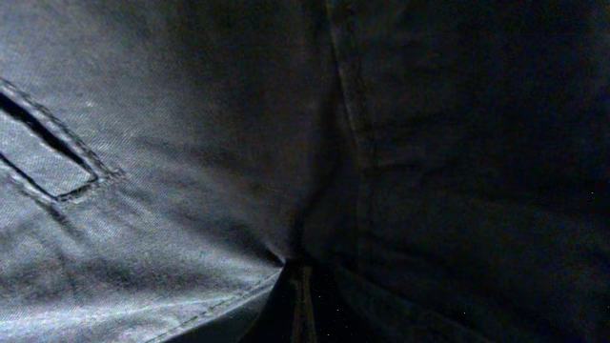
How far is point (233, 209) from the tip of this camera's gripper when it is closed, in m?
0.03

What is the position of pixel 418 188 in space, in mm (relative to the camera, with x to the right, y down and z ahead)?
(37, 6, 97)

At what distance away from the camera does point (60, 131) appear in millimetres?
88

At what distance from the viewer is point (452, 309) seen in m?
0.11

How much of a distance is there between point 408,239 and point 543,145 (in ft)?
0.16

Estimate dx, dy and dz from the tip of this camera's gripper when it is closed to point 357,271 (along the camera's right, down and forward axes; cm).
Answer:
(2.0, 0.1, 1.4)

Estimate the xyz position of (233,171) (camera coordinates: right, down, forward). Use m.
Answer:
(-0.021, 0.000, 0.095)

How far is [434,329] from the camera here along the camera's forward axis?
0.346ft

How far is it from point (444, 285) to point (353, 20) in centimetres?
8.9

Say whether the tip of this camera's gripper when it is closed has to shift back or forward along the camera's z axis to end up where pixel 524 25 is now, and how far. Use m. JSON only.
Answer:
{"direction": "back", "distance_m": 0.019}

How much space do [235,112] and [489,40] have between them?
0.07 m

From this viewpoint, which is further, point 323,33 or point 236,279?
point 236,279

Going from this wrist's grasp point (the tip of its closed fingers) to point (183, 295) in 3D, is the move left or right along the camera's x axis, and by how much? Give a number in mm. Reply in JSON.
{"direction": "left", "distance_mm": 44}

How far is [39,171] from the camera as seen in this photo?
0.10 meters

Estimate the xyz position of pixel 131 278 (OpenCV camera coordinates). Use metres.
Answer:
(-0.062, 0.039, 0.111)

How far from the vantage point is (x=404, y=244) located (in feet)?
0.34

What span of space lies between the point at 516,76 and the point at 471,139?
0.064 feet

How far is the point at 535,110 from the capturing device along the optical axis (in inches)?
3.31

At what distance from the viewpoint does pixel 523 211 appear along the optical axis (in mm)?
95

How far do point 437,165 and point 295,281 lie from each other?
54 millimetres

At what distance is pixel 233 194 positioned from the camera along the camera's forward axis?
3.85 inches

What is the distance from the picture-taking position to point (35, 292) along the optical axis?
11.3 cm

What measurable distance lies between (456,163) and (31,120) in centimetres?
12.4

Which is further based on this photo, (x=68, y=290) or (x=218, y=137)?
(x=68, y=290)
